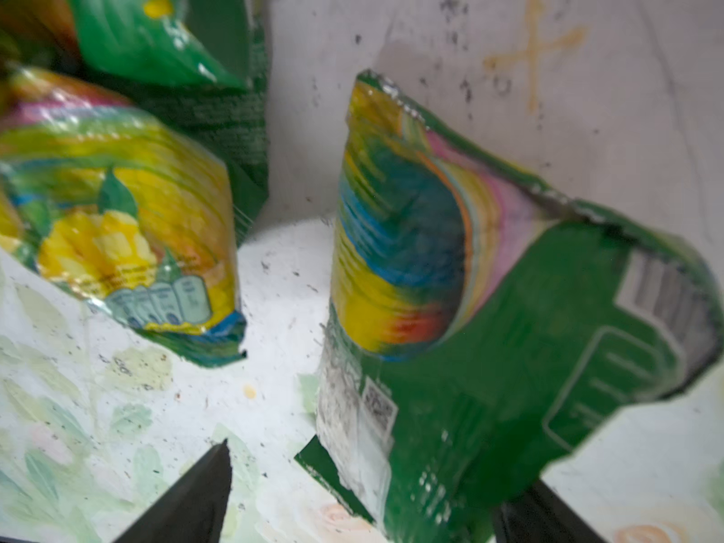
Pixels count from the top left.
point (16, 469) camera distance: 9.2 in.
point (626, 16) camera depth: 3.4 in.
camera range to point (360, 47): 3.9 in.
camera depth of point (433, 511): 2.7 in.
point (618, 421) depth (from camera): 4.9 in.
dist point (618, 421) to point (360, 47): 6.5 in.
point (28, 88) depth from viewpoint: 2.6 in.
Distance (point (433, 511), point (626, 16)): 5.0 in.
